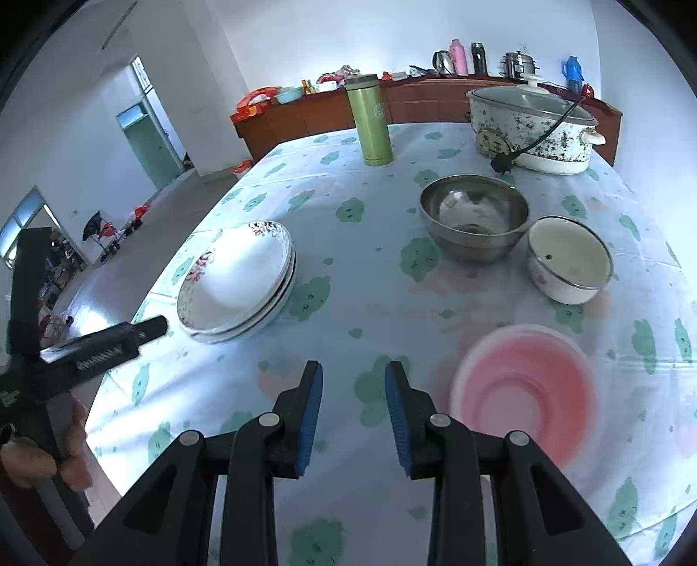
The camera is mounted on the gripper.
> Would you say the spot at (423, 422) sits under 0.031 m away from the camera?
no
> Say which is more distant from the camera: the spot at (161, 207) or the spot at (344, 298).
the spot at (161, 207)
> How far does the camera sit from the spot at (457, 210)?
around 0.283 m
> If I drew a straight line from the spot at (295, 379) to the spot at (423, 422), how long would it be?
around 0.187 m
